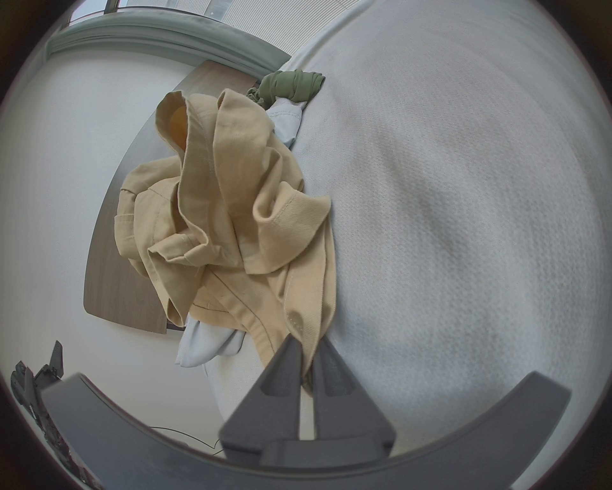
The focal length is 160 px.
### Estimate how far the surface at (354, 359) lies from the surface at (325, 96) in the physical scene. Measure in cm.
about 23.8 cm

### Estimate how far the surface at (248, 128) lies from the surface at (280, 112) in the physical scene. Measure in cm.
about 14.1 cm

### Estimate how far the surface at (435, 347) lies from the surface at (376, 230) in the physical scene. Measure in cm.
about 5.4 cm

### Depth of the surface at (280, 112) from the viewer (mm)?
about 173 mm

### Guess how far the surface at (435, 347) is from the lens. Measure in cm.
about 4.3 cm

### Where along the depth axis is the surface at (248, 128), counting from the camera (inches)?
about 3.1 in

